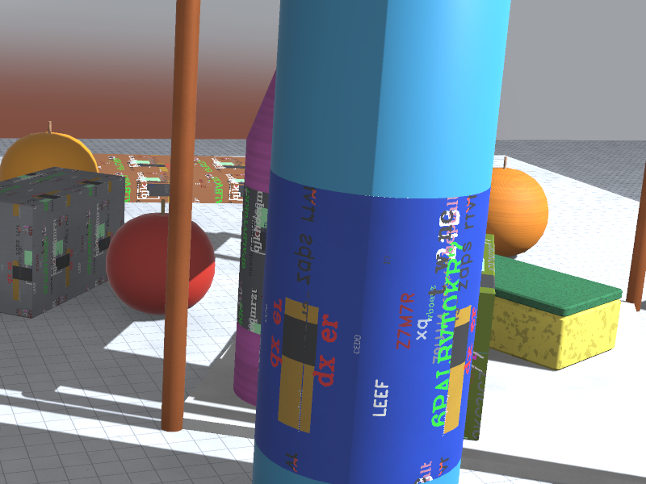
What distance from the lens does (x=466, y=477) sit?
1.759 ft

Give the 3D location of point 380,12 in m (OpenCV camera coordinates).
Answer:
(0.020, -0.080, 0.387)

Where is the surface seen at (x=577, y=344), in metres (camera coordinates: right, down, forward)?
(0.155, 0.063, 0.679)

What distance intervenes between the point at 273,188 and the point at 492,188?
513mm

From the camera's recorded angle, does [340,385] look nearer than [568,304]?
Yes

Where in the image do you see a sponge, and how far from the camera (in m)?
(551,315), 0.667 m

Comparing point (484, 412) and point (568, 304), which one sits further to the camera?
point (568, 304)

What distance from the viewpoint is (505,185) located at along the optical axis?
0.919m

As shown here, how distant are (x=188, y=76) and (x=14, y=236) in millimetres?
241

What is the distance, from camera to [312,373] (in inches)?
16.74

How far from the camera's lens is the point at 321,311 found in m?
0.418

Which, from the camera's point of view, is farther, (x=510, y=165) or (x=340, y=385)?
(x=510, y=165)

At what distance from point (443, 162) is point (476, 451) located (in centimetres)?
20.1

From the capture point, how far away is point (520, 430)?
22.85 inches

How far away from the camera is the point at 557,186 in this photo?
50.94 inches

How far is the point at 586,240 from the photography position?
3.403 ft

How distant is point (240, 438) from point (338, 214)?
195mm

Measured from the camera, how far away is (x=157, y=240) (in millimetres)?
709
